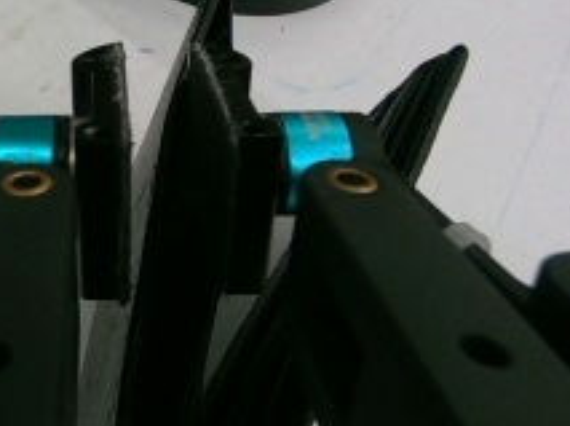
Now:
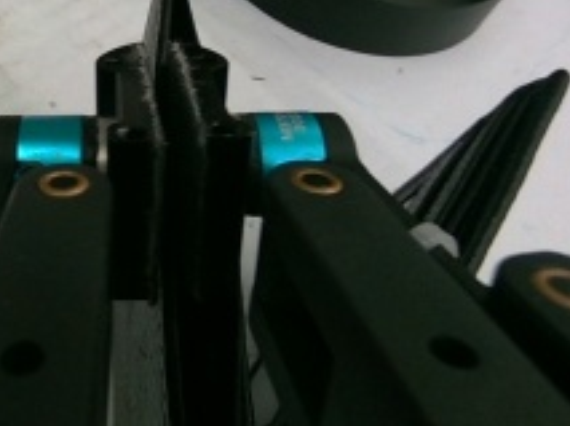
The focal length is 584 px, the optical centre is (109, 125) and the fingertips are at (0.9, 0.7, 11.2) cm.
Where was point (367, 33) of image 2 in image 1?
out of view
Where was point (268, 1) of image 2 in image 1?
out of view
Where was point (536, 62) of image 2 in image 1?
[406, 6]
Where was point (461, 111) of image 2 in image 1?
[340, 60]
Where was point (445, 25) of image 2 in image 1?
out of view
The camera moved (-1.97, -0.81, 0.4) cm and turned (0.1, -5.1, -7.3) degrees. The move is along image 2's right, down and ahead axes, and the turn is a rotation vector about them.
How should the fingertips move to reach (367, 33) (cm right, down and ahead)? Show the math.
Same point in image 1: out of view, so can't triangulate
Estimated depth ≈ 24.4 cm
Right of the camera = (x - centre x) × depth / focal length = (367 - 109) × 24.4 / 584 = 10.8 cm
Down from the camera = (y - centre y) × depth / focal length = (33 - 125) × 24.4 / 584 = -3.8 cm
From the fingertips = (right, down, depth) - fingertips = (10.8, -3.8, 24.4) - (0.9, 0.7, 11.2) = (9.9, -4.5, 13.2) cm
Is that point where the fingertips would close? no
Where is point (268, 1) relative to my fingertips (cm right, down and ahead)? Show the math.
Same point in image 1: out of view, so can't triangulate
Estimated depth ≈ 25.6 cm
Right of the camera = (x - centre x) × depth / focal length = (268 - 109) × 25.6 / 584 = 7.0 cm
Down from the camera = (y - centre y) × depth / focal length = (1 - 125) × 25.6 / 584 = -5.4 cm
From the fingertips = (right, down, depth) - fingertips = (7.0, -5.4, 25.6) - (0.9, 0.7, 11.2) = (6.1, -6.1, 14.4) cm
Is that point where the fingertips would close? no
